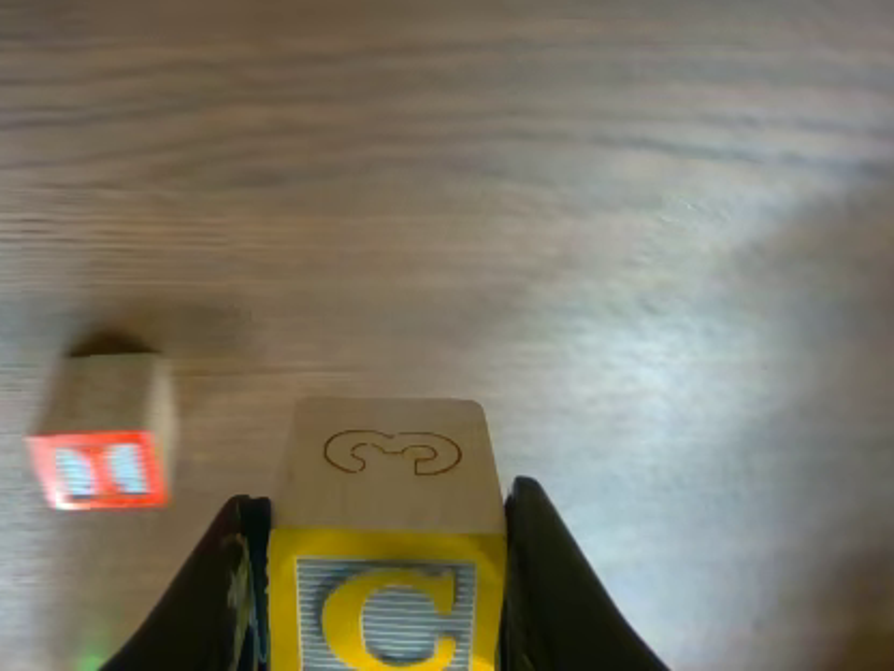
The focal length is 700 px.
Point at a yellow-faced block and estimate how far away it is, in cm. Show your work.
Pixel: (387, 538)
Endpoints: (271, 535), (503, 535)
Size in pixels = 503 − 271 = 232 px
Actual size ≈ 2.8 cm
Depth = focal length × actual size ÷ size in pixels = 700 × 2.8 ÷ 232 = 8.4 cm
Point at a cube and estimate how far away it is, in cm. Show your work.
Pixel: (99, 441)
Endpoints: (102, 355), (102, 508)
Size in pixels = 508 − 355 = 153 px
Actual size ≈ 4.2 cm
Depth = focal length × actual size ÷ size in pixels = 700 × 4.2 ÷ 153 = 19.2 cm
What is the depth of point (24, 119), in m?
0.160
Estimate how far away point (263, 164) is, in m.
0.171
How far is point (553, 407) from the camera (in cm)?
23.0
